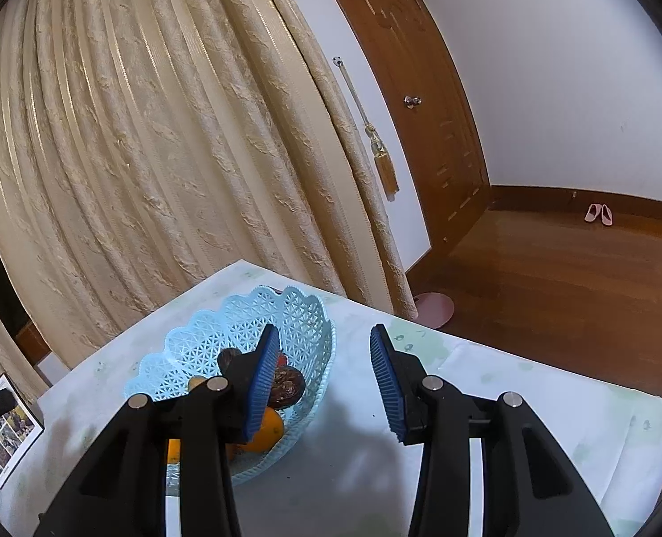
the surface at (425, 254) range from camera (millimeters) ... 1447
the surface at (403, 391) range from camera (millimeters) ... 76
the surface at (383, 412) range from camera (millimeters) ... 163
